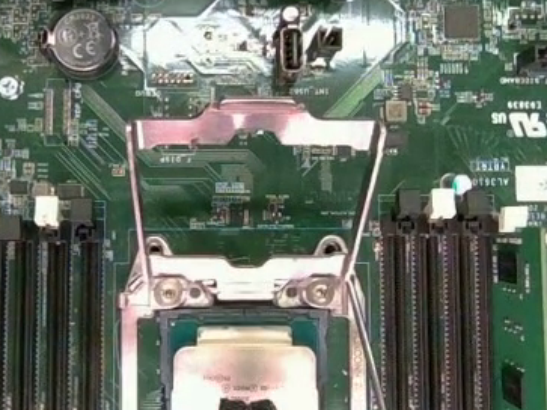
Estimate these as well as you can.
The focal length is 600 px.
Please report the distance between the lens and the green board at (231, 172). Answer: Close to 19.0 cm.
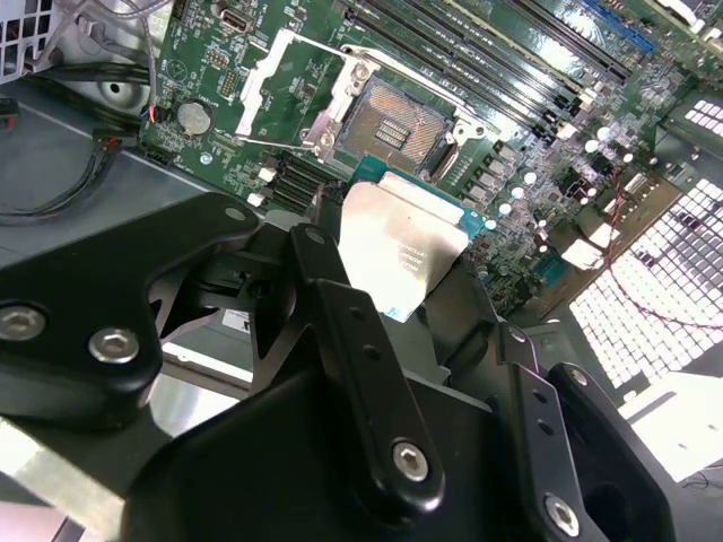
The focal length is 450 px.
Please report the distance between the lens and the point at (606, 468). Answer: Close to 9.4 cm.
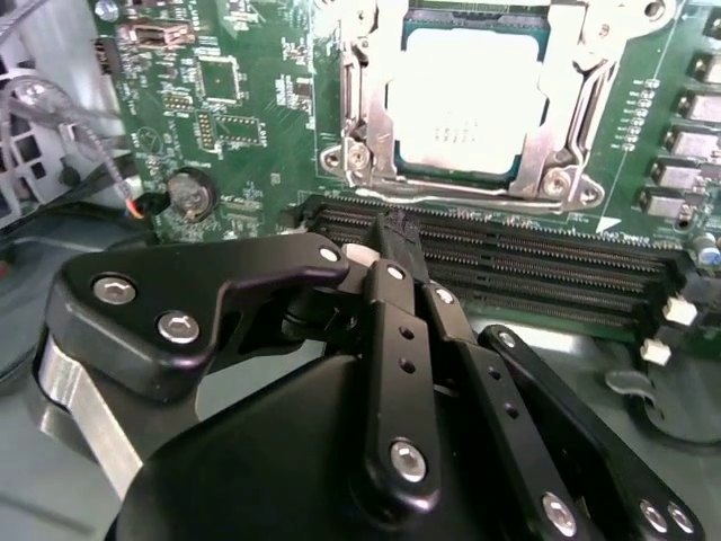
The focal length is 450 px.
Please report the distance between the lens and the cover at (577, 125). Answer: Close to 13.8 cm.
